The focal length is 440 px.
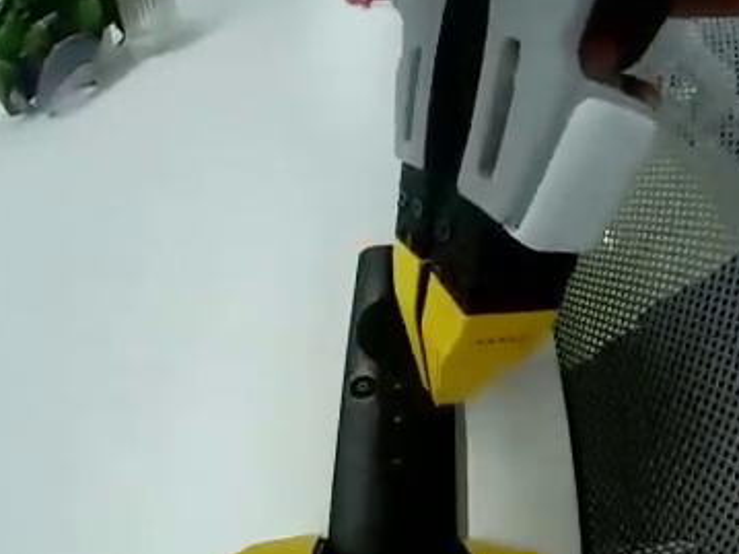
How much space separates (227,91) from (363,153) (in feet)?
0.606

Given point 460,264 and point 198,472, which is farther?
point 198,472

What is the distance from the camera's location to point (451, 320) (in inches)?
3.97

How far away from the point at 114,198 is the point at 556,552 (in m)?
0.312

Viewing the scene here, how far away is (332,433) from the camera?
14.5 centimetres

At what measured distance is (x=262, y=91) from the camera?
348 mm

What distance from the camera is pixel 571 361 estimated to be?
173 mm

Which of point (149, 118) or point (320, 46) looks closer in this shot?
point (149, 118)

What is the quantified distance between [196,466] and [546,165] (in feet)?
0.474

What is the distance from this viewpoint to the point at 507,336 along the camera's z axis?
0.101m

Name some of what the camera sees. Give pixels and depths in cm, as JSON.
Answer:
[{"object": "white table", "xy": [85, 412], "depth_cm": 15.2}, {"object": "black remote control", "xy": [390, 476], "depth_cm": 12.0}]

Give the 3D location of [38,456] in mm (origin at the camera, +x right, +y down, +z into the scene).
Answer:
(-148, 72, 137)

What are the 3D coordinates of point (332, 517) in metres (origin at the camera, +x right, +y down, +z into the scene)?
(-0.012, 0.070, 0.114)

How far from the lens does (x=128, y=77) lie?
454 millimetres

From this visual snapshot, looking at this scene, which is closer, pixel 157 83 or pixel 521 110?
pixel 521 110

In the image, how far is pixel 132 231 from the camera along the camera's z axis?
230mm

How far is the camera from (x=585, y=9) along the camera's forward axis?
0.052 meters

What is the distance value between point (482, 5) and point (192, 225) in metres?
0.192
